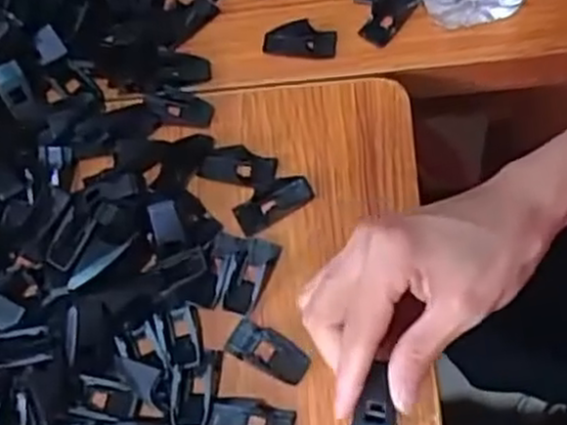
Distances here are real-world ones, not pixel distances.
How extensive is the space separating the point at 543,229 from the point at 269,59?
0.197m

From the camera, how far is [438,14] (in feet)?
1.404

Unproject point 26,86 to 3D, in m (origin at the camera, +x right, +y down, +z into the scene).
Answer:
(-0.140, -0.069, 0.430)

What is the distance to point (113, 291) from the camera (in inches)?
14.18

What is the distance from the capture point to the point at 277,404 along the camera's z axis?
355 millimetres

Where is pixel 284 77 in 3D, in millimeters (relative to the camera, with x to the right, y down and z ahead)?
(3, -77, 435)

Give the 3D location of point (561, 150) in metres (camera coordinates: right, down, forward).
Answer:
(0.130, -0.028, 0.339)

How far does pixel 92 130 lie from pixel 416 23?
193 millimetres

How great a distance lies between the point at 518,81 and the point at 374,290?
0.633 feet

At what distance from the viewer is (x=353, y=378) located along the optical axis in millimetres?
322

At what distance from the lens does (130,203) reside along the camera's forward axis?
15.25 inches

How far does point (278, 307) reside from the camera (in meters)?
0.374

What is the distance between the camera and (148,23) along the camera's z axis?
44.8 centimetres

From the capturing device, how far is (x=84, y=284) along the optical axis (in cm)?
35.9

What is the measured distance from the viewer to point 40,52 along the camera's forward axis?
1.439ft

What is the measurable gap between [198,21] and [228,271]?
165 mm

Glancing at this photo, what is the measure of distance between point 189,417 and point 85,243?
9.7cm

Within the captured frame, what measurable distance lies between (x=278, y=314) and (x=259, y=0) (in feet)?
0.644
